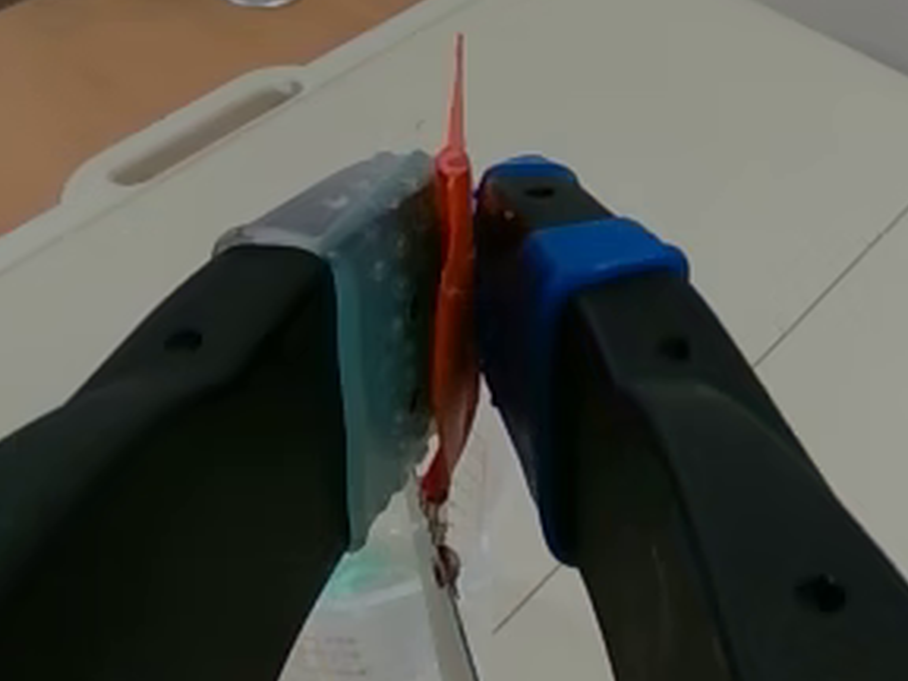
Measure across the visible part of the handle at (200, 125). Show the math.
Physical span ≈ 13.2 cm
Endpoints: (65, 201), (302, 69)
Span in the image = √((302 − 65)² + (201 − 69)²) = 271 px
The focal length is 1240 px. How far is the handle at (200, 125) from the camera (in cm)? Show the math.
Distance from the camera = focal length × physical span ÷ span in the image = 1240 × 13.2 ÷ 271 = 60.4 cm
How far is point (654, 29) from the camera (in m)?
0.66
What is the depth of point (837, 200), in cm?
57.2
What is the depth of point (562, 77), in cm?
62.6
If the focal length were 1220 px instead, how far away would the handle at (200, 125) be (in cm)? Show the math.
Distance from the camera = focal length × physical span ÷ span in the image = 1220 × 13.2 ÷ 271 = 59.4 cm
